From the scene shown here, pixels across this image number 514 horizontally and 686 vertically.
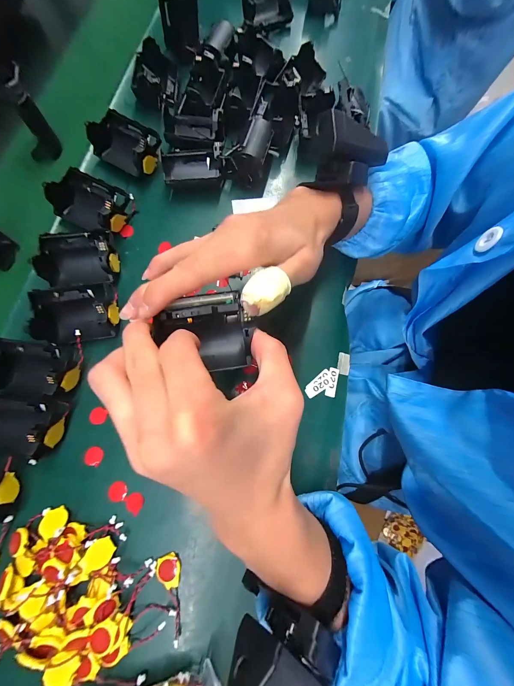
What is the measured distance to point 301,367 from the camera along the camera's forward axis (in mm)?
265

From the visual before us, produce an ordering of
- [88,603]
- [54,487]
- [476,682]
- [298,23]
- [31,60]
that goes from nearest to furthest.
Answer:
[476,682] < [88,603] < [54,487] < [298,23] < [31,60]

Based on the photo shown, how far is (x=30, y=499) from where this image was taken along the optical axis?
0.739 ft

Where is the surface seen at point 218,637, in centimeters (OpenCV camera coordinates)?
(-3.1, 23.9, 20.7)

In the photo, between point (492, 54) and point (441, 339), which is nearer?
point (441, 339)

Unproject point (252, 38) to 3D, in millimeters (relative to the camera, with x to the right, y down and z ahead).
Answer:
(-6, -421, 346)

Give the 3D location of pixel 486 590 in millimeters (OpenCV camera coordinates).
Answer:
(157, 169, 174)

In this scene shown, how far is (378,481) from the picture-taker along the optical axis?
0.40 metres

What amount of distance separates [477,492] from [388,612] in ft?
0.33

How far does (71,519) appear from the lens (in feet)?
0.73

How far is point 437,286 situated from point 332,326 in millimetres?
123

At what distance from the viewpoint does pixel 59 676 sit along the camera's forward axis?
0.625 ft

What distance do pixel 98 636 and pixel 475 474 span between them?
310 mm

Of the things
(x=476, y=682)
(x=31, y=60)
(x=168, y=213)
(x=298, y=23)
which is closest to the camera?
(x=476, y=682)

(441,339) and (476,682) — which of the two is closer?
(476,682)

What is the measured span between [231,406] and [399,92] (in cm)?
88.4

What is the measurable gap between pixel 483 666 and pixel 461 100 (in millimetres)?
952

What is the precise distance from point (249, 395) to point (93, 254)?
0.25 m

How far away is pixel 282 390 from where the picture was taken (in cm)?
14.0

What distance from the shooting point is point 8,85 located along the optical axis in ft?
0.92

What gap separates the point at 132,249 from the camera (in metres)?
0.29

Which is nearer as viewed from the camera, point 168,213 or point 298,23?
point 168,213

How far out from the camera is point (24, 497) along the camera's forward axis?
0.22 meters
